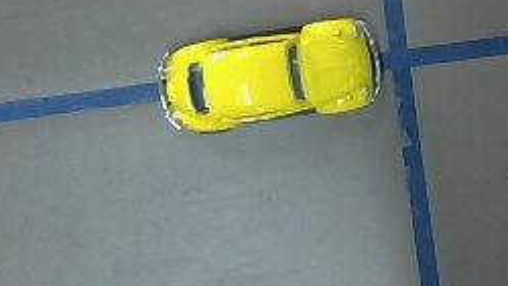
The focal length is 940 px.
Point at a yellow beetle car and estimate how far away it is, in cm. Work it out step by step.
Location: (218, 84)
Edge pixels: (160, 93), (379, 59)
Size in pixels = sqrt((379 - 160)**2 + (93 - 59)**2) = 222 px
Physical size ~ 11.3 cm
Depth = focal length * physical size / size in pixels = 940 * 11.3 / 222 = 47.8 cm
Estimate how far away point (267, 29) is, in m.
0.50
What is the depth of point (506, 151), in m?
0.50
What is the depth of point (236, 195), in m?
0.50
